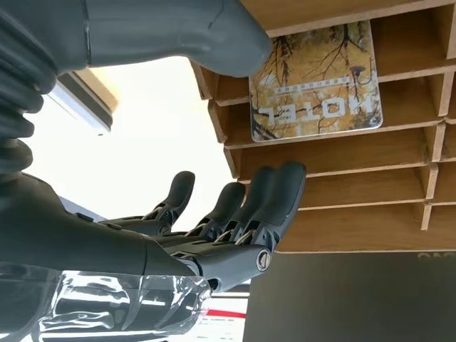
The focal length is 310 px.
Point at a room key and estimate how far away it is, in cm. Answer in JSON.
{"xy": [315, 82], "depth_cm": 13.2}
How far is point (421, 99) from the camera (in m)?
0.143
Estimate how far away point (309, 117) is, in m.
0.130
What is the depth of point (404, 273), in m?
0.256
